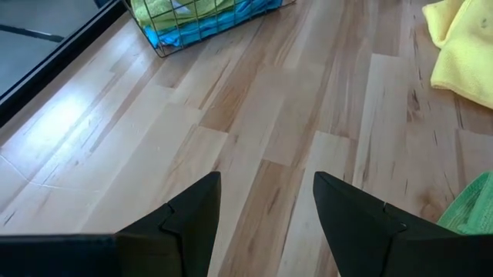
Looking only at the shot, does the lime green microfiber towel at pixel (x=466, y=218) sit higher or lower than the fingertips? lower
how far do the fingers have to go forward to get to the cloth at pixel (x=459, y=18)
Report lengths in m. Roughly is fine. 0.24 m
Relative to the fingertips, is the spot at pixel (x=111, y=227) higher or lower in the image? lower
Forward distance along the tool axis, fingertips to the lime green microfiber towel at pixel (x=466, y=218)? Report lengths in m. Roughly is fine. 0.07 m
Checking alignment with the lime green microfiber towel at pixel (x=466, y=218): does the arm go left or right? right
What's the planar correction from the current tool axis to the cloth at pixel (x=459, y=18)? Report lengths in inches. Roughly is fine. 10 in to the right, then 4 in up
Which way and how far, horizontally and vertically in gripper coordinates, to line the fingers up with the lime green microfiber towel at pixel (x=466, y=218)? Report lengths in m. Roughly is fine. 0.16 m to the right, then 0.07 m down
